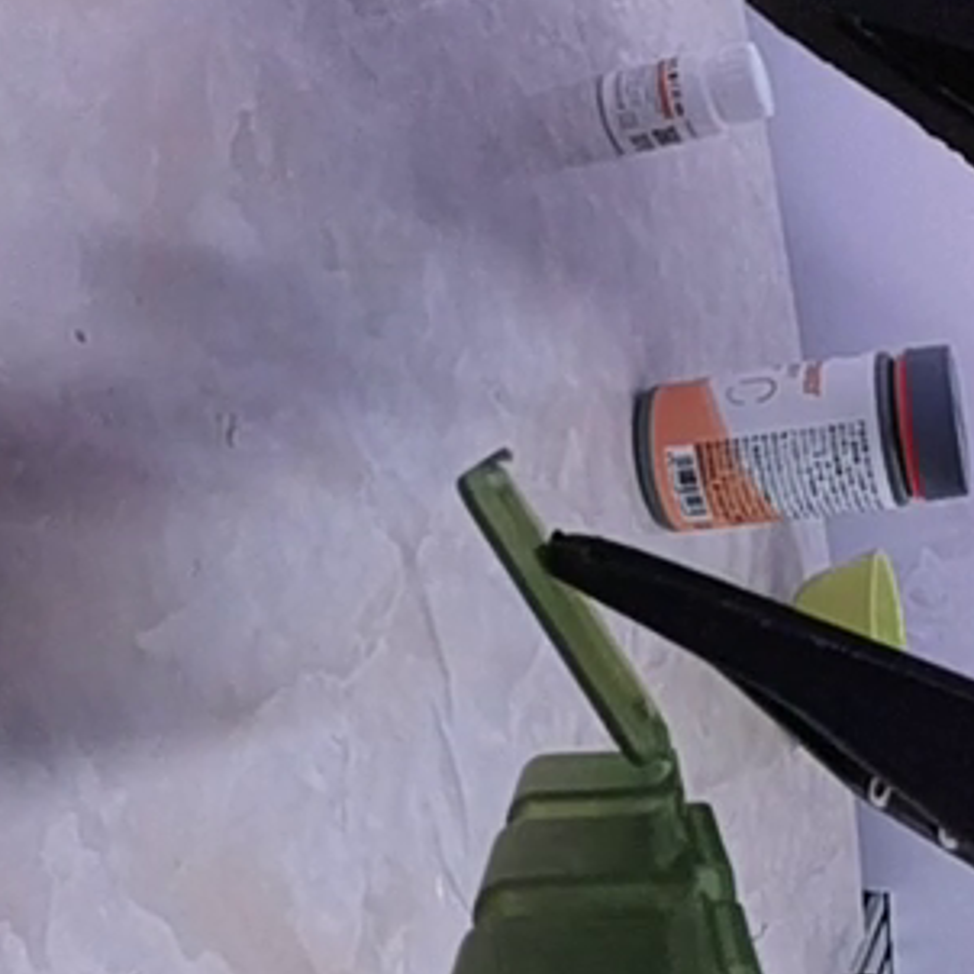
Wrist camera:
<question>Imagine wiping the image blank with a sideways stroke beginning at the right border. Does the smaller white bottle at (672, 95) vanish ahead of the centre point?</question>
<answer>yes</answer>
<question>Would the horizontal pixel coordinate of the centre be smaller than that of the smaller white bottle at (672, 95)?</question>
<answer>yes</answer>
